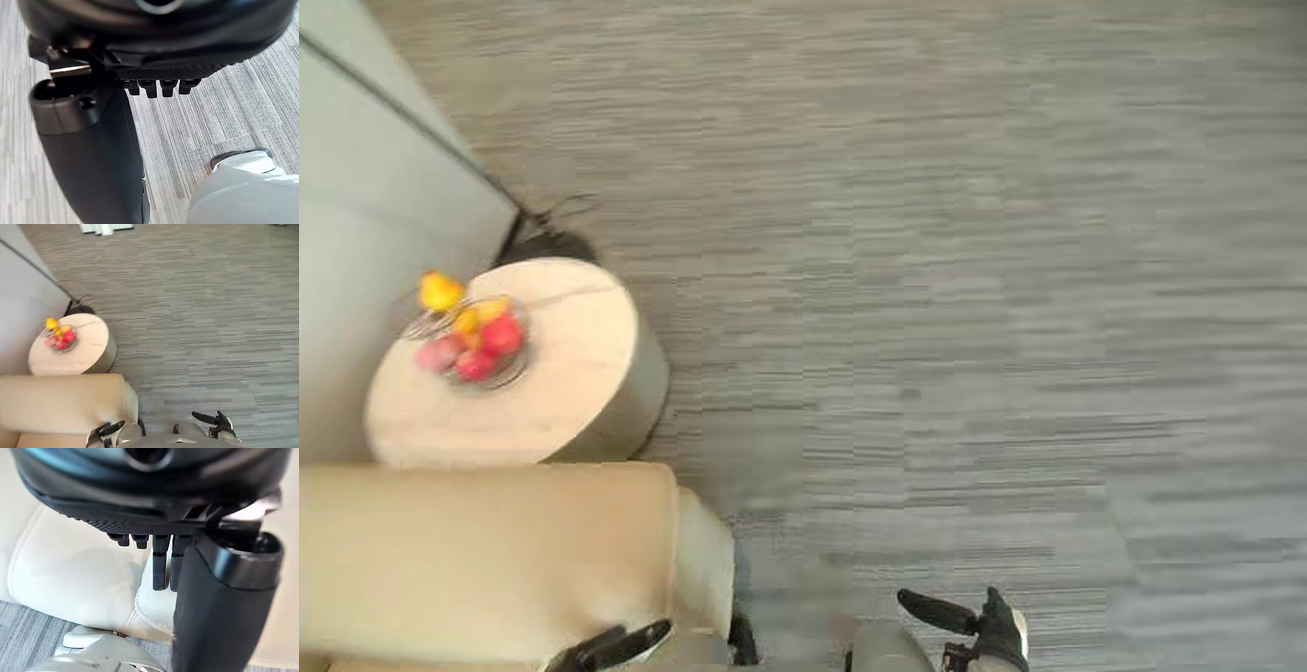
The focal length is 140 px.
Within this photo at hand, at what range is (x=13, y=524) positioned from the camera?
0.693ft

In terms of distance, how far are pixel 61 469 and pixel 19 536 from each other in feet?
0.82

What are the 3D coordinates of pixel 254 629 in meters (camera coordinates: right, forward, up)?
(0.035, 0.050, -0.022)

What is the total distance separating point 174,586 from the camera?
0.519ft

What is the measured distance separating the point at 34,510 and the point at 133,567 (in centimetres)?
18.6

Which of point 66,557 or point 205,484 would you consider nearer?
point 205,484

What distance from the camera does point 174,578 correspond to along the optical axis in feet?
0.49

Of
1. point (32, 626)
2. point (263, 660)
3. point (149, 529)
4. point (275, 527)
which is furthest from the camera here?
point (32, 626)

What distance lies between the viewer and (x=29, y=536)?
0.698ft

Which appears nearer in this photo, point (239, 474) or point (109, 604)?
point (239, 474)

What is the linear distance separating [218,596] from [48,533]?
26.4 centimetres

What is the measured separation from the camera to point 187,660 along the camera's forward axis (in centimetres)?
6.3

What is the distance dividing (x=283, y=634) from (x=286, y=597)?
38mm

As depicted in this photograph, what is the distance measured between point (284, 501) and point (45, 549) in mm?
345

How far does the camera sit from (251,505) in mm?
47

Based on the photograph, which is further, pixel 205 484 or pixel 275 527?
pixel 275 527

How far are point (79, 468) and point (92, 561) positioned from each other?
0.651 ft

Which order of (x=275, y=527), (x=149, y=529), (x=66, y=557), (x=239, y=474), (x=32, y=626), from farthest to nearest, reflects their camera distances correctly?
(x=32, y=626) > (x=66, y=557) > (x=275, y=527) > (x=149, y=529) > (x=239, y=474)

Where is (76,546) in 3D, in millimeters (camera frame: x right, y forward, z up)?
(-126, 222, 34)

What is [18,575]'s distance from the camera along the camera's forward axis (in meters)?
0.21

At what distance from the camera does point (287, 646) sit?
132 mm

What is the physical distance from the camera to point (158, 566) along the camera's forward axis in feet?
0.47

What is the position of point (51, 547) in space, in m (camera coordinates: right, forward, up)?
(-0.160, 0.215, 0.032)
